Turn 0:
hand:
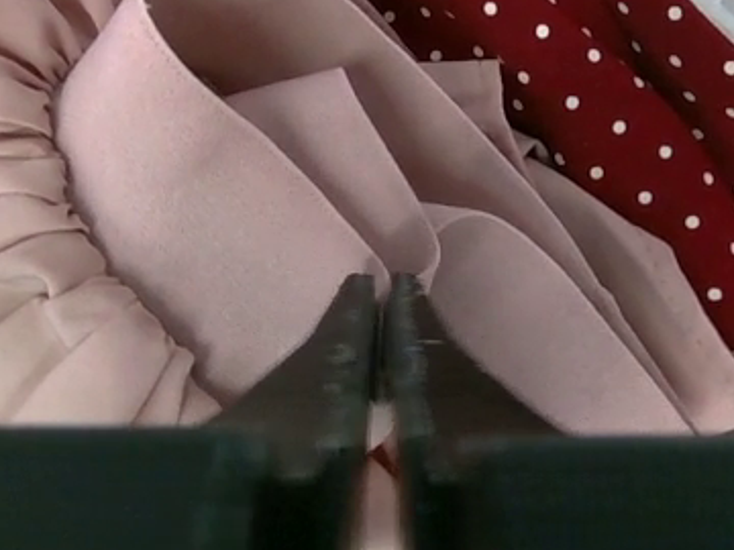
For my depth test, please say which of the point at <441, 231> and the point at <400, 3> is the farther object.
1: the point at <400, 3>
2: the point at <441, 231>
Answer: 1
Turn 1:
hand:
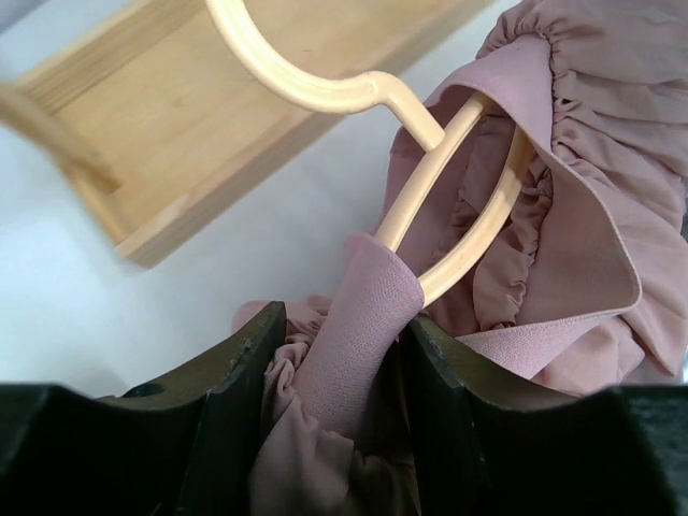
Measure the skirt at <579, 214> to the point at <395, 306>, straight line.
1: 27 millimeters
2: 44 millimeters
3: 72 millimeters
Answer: 3
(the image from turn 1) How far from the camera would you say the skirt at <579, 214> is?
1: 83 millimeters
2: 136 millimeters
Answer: 2
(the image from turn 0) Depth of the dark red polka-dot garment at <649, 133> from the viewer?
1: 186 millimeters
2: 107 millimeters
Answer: 1
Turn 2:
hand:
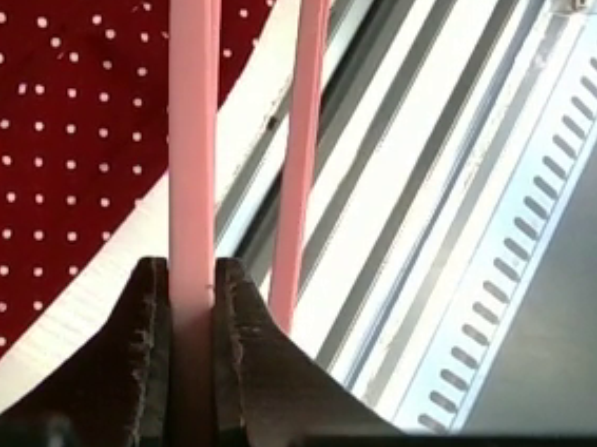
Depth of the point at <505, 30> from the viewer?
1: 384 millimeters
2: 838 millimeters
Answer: 1
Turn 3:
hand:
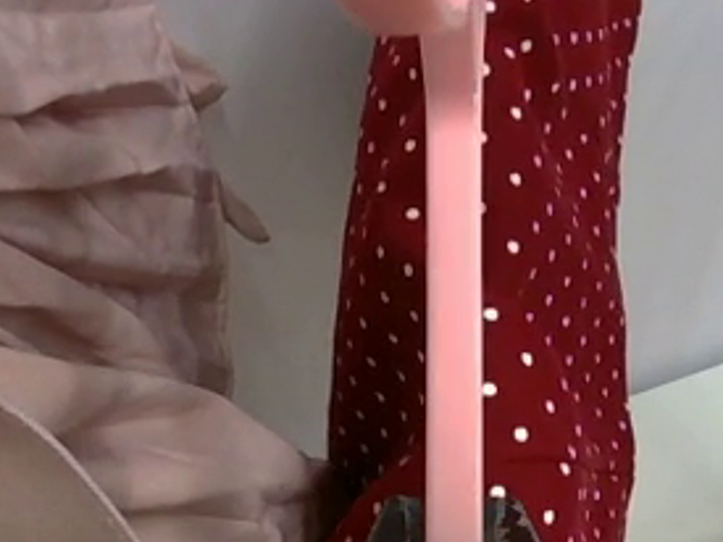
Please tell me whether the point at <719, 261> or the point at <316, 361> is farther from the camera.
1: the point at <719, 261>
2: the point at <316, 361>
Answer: 1
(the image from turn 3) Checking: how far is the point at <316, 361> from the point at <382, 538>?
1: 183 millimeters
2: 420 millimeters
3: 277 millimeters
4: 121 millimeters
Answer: 2
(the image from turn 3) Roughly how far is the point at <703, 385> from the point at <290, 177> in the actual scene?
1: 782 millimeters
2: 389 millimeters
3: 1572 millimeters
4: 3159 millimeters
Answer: 2
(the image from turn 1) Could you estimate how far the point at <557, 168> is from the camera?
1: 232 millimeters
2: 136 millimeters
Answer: 2
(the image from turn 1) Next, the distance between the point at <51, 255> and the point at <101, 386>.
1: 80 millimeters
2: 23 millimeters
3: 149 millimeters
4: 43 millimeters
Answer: 3
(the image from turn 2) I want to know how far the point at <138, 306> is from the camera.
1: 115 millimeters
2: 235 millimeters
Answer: 1
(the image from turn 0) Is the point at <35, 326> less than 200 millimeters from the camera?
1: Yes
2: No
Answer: 1
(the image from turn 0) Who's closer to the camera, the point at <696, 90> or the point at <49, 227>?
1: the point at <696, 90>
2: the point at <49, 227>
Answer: 2
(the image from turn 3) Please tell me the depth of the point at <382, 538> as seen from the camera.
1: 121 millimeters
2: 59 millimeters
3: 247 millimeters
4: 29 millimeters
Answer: 1
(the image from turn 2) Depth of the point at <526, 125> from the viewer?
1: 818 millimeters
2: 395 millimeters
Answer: 2
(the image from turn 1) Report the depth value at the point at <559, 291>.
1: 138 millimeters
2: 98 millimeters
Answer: 1
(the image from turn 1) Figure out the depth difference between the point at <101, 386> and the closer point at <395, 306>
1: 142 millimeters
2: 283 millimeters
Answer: 2
